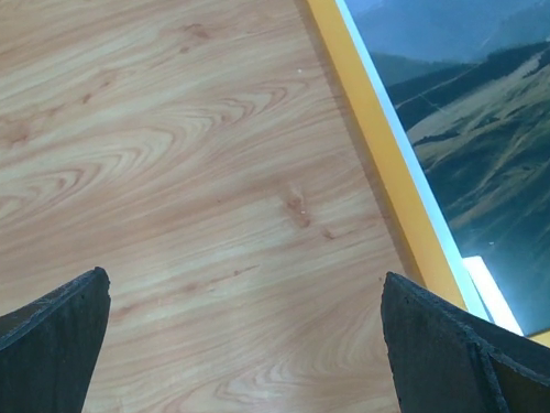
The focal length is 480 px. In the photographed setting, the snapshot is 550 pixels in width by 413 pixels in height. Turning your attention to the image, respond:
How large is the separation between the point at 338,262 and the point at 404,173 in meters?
0.082

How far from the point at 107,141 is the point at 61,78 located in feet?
0.255

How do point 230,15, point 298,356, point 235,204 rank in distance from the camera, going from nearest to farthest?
point 298,356 → point 235,204 → point 230,15

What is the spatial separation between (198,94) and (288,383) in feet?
0.804

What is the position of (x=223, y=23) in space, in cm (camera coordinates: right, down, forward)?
(-4.5, -15.9, 41.7)

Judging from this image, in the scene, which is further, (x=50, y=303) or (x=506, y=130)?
(x=506, y=130)

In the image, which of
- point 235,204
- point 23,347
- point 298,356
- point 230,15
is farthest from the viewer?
point 230,15

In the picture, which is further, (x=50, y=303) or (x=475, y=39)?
(x=475, y=39)

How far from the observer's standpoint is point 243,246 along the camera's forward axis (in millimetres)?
373

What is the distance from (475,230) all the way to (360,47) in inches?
6.60

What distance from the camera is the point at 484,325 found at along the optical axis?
0.344 ft

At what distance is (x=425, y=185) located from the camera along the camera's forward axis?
0.361 metres

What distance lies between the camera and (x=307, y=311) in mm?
358

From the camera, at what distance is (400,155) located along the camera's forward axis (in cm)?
36.0

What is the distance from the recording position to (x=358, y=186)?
1.234ft

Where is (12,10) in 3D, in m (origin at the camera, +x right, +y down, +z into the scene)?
(-0.248, -0.185, 0.439)

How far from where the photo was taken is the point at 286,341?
0.354 metres

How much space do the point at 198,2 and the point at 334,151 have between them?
18.3 cm

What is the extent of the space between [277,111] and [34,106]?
0.714 ft

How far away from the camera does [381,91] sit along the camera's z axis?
0.379 meters

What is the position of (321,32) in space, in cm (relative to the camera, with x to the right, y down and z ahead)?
(3.7, -13.9, 38.8)

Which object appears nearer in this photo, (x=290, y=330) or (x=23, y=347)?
(x=23, y=347)

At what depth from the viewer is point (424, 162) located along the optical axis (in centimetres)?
36.4
